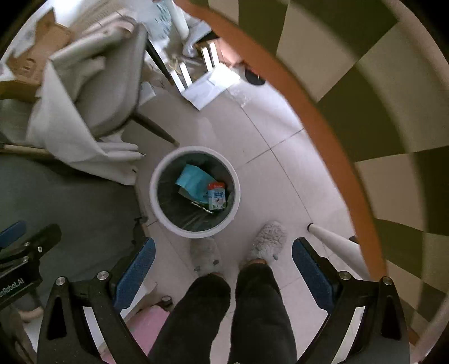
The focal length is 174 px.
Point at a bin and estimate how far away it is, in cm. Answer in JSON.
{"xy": [168, 218], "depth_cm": 47.7}
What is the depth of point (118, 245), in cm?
53.8
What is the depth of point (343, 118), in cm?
12.0
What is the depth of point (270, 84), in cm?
18.5
